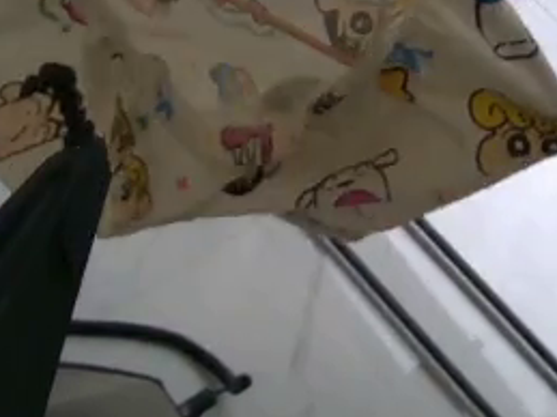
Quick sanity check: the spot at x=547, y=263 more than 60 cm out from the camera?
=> Yes
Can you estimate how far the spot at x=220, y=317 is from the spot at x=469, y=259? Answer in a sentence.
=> A straight line from the spot at x=469, y=259 to the spot at x=220, y=317 would be 38.1 cm long.
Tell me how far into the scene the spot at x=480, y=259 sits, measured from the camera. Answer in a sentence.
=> The z-distance from the camera to the spot at x=480, y=259 is 104.0 cm.
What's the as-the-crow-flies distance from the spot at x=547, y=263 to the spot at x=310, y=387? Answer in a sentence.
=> The direct distance between the spot at x=547, y=263 and the spot at x=310, y=387 works out to 39.7 cm.
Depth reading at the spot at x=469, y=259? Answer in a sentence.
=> The distance between the lens and the spot at x=469, y=259 is 104.1 cm.
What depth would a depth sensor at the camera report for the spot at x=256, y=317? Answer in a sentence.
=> From the look of it, the spot at x=256, y=317 is 103.6 cm from the camera.
